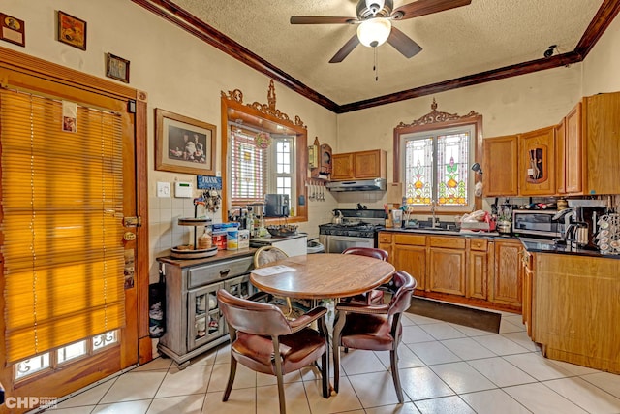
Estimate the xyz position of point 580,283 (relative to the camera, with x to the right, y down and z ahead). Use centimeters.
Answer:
(214, 61, 222)

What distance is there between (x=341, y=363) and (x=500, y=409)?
3.52ft

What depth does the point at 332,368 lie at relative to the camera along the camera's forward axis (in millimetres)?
2199

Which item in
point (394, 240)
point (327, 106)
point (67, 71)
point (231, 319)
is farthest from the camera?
point (327, 106)

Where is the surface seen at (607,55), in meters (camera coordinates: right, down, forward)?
(2.76, -1.40, 2.60)

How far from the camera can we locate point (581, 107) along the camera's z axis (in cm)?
228

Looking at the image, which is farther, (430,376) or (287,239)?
(287,239)

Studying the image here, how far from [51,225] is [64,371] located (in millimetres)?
991

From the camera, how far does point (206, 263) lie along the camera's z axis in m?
2.35

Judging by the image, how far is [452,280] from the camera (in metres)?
3.58

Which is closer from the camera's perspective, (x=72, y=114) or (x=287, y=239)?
(x=72, y=114)

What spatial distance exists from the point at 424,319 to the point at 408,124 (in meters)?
2.87

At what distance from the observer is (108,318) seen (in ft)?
6.91

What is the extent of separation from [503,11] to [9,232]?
4118 mm

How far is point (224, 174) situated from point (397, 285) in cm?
206

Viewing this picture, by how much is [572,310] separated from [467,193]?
2.05 meters

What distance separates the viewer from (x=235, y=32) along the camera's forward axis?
2875 millimetres

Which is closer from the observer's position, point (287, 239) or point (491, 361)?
point (491, 361)

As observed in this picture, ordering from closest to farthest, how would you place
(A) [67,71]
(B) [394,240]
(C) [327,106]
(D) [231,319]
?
(D) [231,319] → (A) [67,71] → (B) [394,240] → (C) [327,106]

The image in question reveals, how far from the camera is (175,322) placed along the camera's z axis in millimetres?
2244

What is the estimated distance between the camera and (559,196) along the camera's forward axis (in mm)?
3174

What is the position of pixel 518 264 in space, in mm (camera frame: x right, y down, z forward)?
(2377, 651, 3195)

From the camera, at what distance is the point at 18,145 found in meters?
1.72
